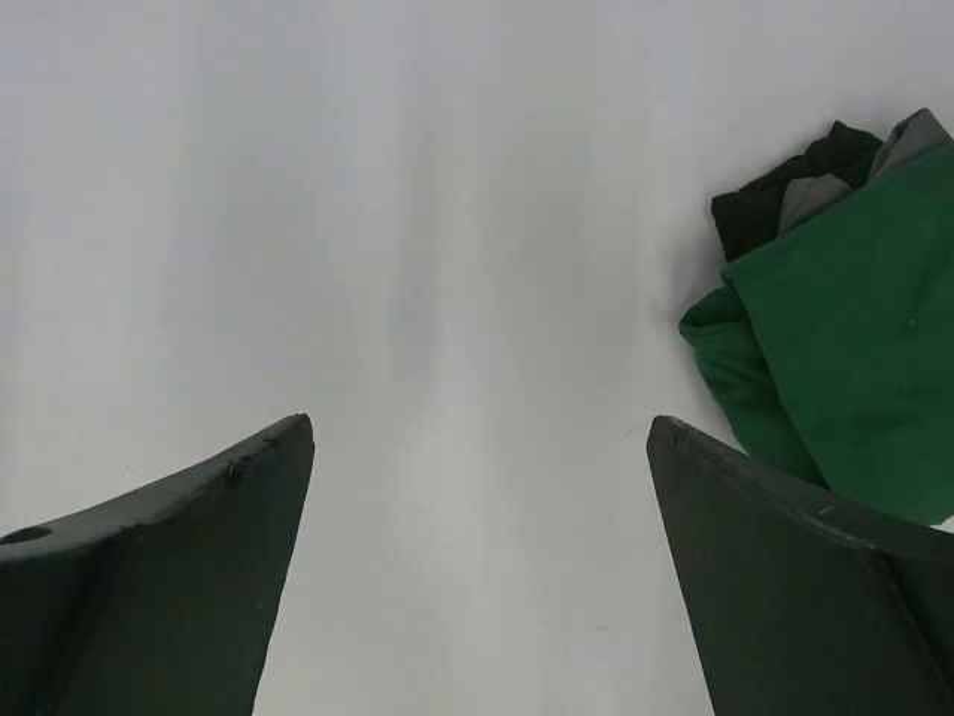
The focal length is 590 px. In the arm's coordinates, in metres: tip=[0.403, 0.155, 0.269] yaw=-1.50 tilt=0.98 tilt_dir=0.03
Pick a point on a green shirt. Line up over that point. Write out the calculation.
Green shirt: at (850, 328)
Where the gripper would land: (465, 419)
Gap right in the picture ≈ 0.217 m
Gap up in the picture ≈ 0.050 m
Picture right, in the arm's axes = (cos(yaw), sin(yaw)) = (cos(-1.50), sin(-1.50)) = (0.071, -0.997)
Picture up, in the arm's axes = (-sin(yaw), cos(yaw)) = (0.997, 0.071)
Move = gap right × picture right + gap up × picture up = 0.217 × (0.071, -0.997) + 0.050 × (0.997, 0.071) = (0.065, -0.213) m
Target = tip + move = (0.403, 0.155) + (0.065, -0.213) = (0.468, -0.058) m
Length of the move = √(0.065² + (-0.213)²) = 0.223 m
Lined up to begin with (within 0.02 m)? 0.223 ≥ 0.02, so no
